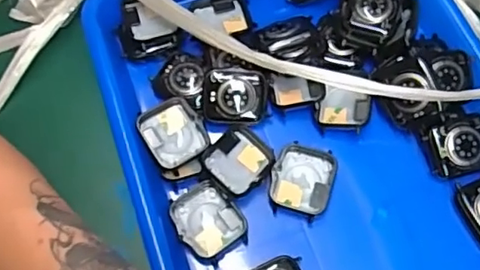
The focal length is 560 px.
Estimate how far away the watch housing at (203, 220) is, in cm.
34.6
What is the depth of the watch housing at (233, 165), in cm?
35.8
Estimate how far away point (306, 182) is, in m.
0.353
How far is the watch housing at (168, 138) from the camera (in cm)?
36.3
